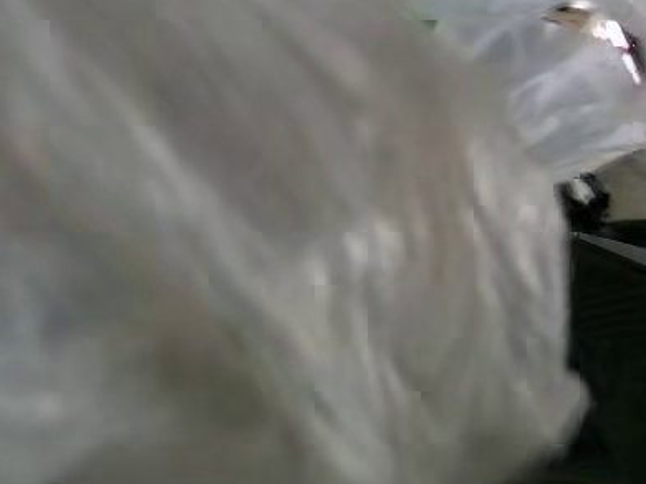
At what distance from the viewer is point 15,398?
2.38 inches

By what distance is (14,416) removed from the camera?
6.0 cm

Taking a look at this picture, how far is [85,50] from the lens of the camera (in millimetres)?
75

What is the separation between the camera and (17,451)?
2.36 inches

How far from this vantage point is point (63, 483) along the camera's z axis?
0.208 ft

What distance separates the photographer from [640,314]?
7.7 cm

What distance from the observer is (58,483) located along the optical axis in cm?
6.3
